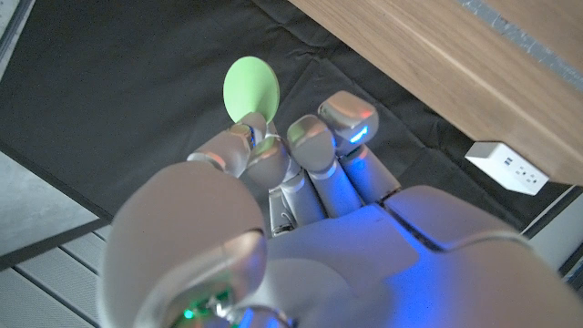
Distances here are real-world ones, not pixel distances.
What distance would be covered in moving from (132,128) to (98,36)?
0.252 metres

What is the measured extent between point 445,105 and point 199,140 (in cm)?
66.2

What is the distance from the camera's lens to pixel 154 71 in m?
0.598

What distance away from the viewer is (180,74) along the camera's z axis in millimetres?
594

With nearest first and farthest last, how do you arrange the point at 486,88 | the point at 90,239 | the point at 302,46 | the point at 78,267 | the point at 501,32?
the point at 501,32, the point at 486,88, the point at 302,46, the point at 78,267, the point at 90,239

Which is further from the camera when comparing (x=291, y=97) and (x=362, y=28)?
(x=291, y=97)

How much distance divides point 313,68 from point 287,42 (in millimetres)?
98

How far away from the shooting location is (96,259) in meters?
1.295

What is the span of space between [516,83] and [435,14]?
162 mm

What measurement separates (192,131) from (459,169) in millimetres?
781

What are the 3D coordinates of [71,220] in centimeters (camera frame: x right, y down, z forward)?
(-137.1, 29.7, 129.0)

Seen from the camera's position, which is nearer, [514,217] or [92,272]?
[514,217]

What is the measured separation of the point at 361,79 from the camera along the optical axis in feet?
1.843

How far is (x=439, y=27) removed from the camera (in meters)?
0.322

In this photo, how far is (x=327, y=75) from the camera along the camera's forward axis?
1.861 feet

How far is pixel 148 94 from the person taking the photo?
0.611 meters

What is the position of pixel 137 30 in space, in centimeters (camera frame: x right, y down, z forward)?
(-43.2, -36.7, 58.4)

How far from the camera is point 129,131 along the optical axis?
2.077 ft

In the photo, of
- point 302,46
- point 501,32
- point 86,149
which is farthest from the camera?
point 86,149

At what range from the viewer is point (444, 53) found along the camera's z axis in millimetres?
356

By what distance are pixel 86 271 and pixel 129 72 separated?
1260mm

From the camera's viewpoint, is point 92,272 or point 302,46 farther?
point 92,272

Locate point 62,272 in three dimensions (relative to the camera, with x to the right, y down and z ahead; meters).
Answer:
(-1.256, 0.533, 1.134)
